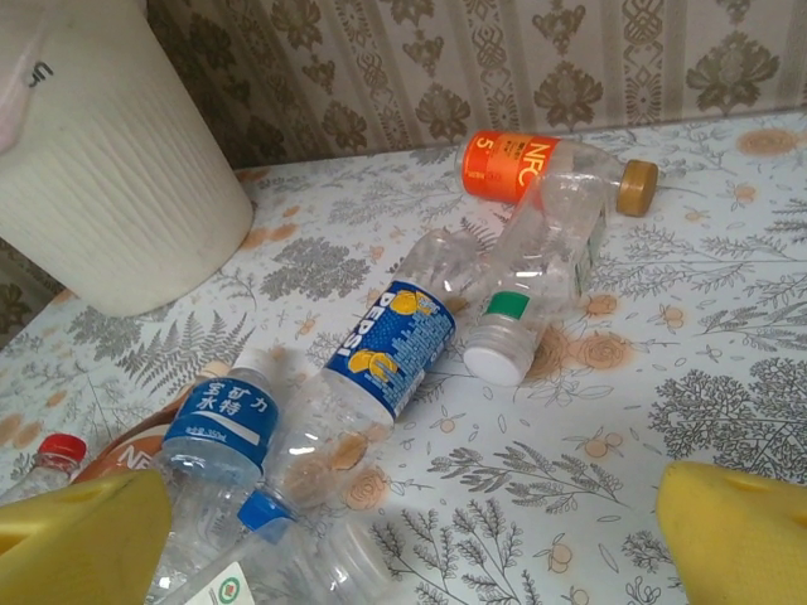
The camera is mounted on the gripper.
<question>The blue-labelled bottle at (346, 409): left or right of the hand? Reply in plain English.</question>
<answer>Easy: left.</answer>
<question>How deep is the blue-labelled bottle at (346, 409) relative to the fingertips, in the gripper's pointing direction? Reply in plain English.</question>
<answer>16.3 centimeters ahead.</answer>
